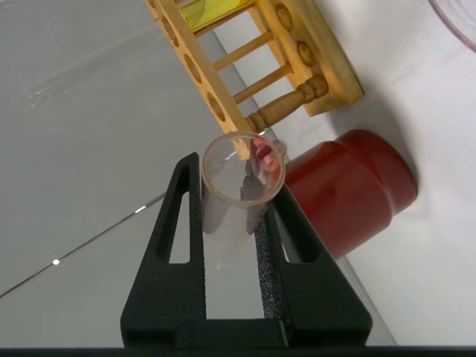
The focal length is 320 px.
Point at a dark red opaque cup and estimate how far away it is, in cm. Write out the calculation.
Pixel: (350, 181)
Endpoints: (325, 141), (381, 230)
Size in pixels = sqrt((381 - 325)^2 + (230 - 141)^2) = 105 px
Actual size ≈ 7.3 cm
Distance = focal length * actual size / size in pixels = 320 * 7.3 / 105 = 22.2 cm
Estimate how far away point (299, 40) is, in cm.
22.1
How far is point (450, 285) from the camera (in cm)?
25.4
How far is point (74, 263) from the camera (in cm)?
42.5
